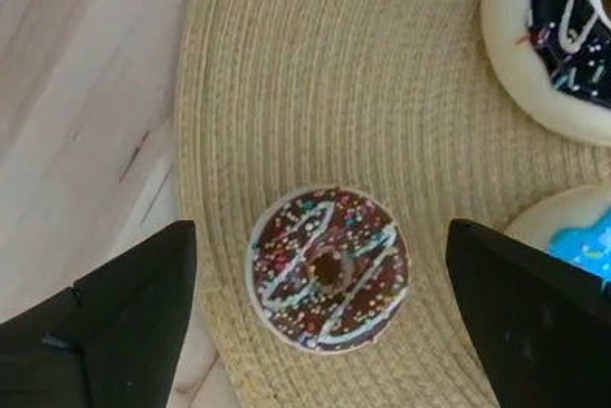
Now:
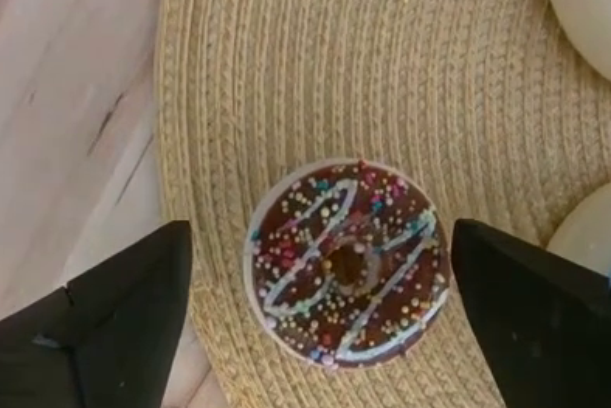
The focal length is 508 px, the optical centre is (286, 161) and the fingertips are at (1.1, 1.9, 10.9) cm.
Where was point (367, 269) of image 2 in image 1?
[343, 272]
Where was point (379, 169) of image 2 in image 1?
[351, 193]
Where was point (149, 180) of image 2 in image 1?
[169, 202]
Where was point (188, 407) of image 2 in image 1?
[201, 386]
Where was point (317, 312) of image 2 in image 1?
[303, 305]
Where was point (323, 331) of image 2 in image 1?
[308, 320]
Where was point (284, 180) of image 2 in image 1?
[277, 202]
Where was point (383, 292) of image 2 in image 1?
[355, 289]
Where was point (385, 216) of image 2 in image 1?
[356, 229]
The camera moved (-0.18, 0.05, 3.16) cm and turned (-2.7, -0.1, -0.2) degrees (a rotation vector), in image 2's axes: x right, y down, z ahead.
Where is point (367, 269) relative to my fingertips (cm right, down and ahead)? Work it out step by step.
Match in image 1: (343, 272)
Lens distortion: small
With the camera's turn undone = (343, 272) rotated by (2.7, 0.1, 0.2) degrees = (343, 247)
Shift in x = 343 - 367 = -24 px
Pixels from centre = 343 - 286 = 57 px
Depth = (focal length × move right - pixels from centre × move ahead) / shift = (508 × (-0.18) - 57 × 3.16) / (-24) = (-91.44 - 180.12) / (-24) = -271.56 / (-24) = 11.3 cm
Right of the camera = (x - centre x) × depth / focal length = (367 - 286) × 11.3 / 508 = 1.8 cm
Down from the camera = (y - centre y) × depth / focal length = (269 - 161) × 11.3 / 508 = 2.4 cm
Offset = (right, down, depth) - fingertips = (1.8, 2.4, 11.3) - (1.1, 1.9, 10.9) = (0.7, 0.5, 0.4) cm
Between the fingers? yes
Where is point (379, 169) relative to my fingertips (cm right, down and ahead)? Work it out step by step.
Match in image 1: (351, 193)
Lens distortion: small
With the camera's turn undone = (351, 193) rotated by (2.7, 0.1, 0.2) degrees = (352, 169)
Shift in x = 352 - 379 = -27 px
Pixels from centre = 352 - 286 = 66 px
Depth = (focal length × move right - pixels from centre × move ahead) / shift = (508 × (-0.18) - 66 × 3.16) / (-27) = (-91.44 - 208.56) / (-27) = -300 / (-27) = 11.1 cm
Right of the camera = (x - centre x) × depth / focal length = (379 - 286) × 11.1 / 508 = 2.0 cm
Down from the camera = (y - centre y) × depth / focal length = (169 - 161) × 11.1 / 508 = 0.2 cm
Offset = (right, down, depth) - fingertips = (2.0, 0.2, 11.1) - (1.1, 1.9, 10.9) = (0.9, -1.7, 0.2) cm
Between the fingers? maybe
